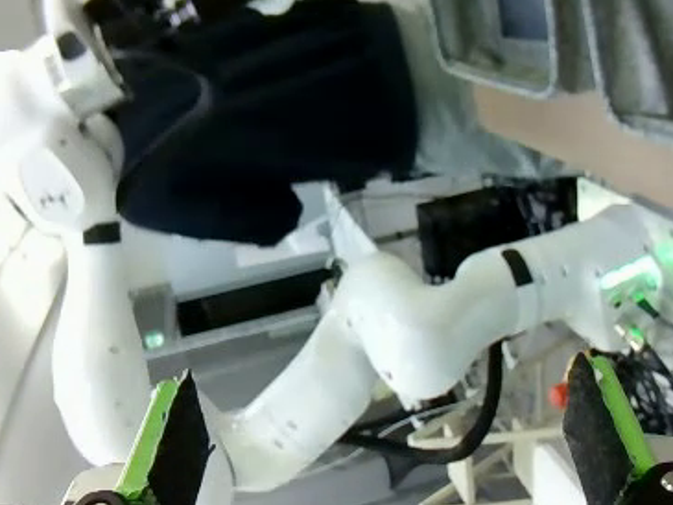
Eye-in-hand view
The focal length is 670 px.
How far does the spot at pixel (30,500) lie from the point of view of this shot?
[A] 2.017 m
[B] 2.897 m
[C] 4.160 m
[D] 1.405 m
[B] 2.897 m
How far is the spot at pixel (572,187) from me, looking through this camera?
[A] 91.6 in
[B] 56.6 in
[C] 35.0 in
[A] 91.6 in
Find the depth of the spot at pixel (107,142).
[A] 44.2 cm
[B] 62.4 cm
[B] 62.4 cm
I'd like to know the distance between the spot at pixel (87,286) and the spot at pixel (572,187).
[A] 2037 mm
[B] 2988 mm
[A] 2037 mm
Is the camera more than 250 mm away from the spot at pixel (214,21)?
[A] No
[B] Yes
[B] Yes
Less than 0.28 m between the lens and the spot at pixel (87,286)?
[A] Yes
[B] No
[B] No
